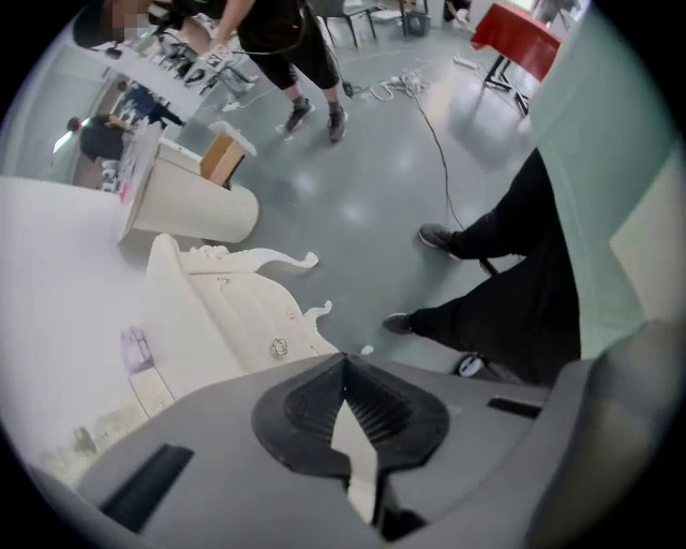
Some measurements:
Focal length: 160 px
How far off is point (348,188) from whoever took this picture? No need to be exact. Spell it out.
eighty-nine centimetres
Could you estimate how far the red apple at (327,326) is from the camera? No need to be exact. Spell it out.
not in view
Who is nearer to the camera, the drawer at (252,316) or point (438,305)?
the drawer at (252,316)
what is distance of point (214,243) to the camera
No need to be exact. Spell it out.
one hundred five centimetres
